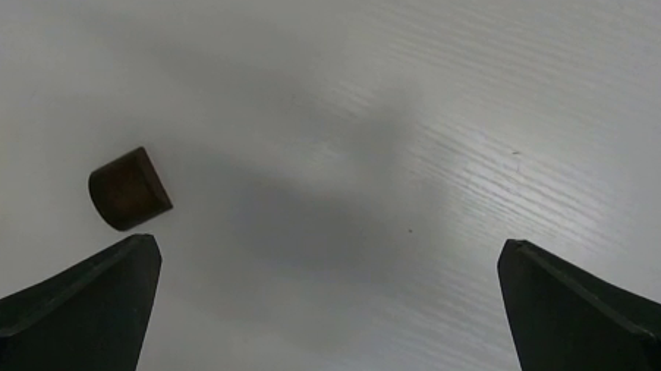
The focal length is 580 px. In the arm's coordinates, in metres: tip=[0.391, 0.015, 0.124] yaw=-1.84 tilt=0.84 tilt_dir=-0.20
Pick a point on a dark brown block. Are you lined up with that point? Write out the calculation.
Dark brown block: pixel (126, 191)
Where the gripper would land if lowered vertically: (348, 211)
Offset right in the image ≈ -0.107 m
Offset up in the image ≈ 0.011 m
Image right, in the arm's axes = (cos(yaw), sin(yaw)) = (cos(-1.84), sin(-1.84)) = (-0.266, -0.964)
Image up, in the arm's axes = (-sin(yaw), cos(yaw)) = (0.964, -0.266)
Move = offset right · image right + offset up · image up = -0.107 · (-0.266, -0.964) + 0.011 · (0.964, -0.266) = (0.039, 0.100) m
New position = tip + move = (0.391, 0.015) + (0.039, 0.100) = (0.430, 0.115) m
Distance to move = √(0.039² + 0.100²) = 0.107 m
Lined up (within 0.02 m)? 0.107 ≥ 0.02, so no
